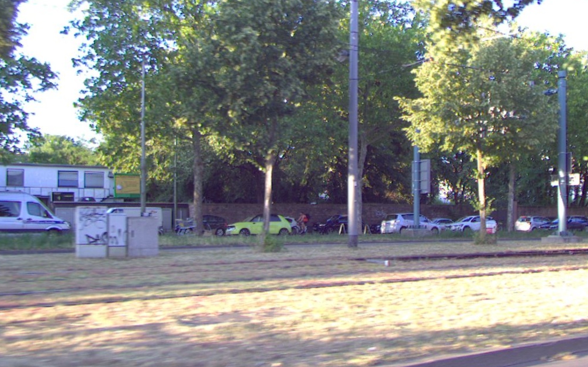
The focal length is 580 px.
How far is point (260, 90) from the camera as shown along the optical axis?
16664 mm

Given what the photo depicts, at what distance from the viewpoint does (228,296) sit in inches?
329

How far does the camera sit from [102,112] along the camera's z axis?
31770 millimetres

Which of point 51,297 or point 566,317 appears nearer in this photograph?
point 566,317

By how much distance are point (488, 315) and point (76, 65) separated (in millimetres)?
29335

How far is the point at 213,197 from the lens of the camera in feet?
168

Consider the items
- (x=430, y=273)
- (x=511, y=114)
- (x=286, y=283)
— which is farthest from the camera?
(x=511, y=114)

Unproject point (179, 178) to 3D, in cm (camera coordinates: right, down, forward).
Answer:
(-869, -33, 4381)

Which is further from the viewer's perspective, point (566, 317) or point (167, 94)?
point (167, 94)

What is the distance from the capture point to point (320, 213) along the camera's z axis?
163 ft

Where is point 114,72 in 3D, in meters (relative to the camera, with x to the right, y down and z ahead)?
(-8.80, -5.24, 28.35)

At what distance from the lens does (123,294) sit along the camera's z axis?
325 inches

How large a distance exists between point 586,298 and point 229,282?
214 inches

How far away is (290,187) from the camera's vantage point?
183 feet

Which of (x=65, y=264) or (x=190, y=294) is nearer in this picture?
(x=190, y=294)

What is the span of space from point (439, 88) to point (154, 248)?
13.2 metres

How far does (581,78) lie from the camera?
135 ft

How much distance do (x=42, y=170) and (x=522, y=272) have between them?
70696 mm

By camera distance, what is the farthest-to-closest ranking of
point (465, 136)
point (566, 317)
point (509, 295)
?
point (465, 136)
point (509, 295)
point (566, 317)

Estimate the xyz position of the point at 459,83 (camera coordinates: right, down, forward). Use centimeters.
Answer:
(677, -395, 2377)

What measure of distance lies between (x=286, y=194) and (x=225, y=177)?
6.36 metres

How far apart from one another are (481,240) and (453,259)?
30.1 ft

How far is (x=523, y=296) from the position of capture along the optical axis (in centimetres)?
854
